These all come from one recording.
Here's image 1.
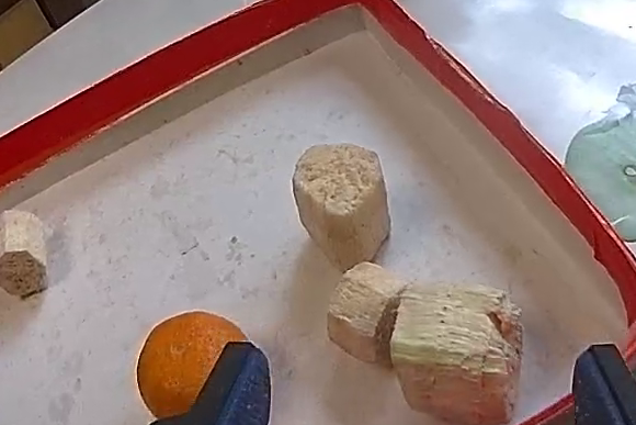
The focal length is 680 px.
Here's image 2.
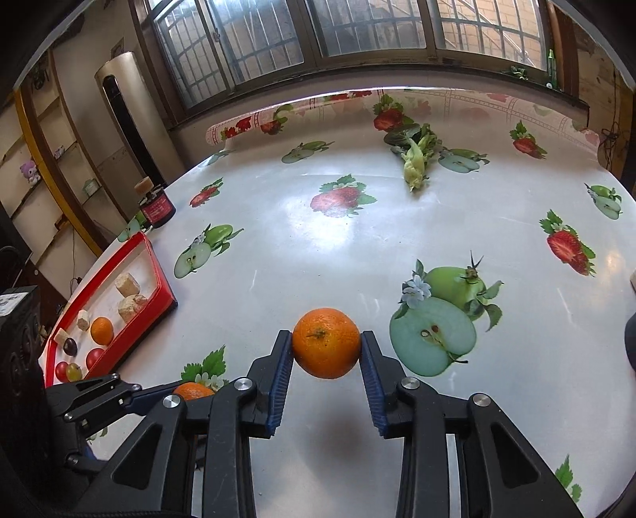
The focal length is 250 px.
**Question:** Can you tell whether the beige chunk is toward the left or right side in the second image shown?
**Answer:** left

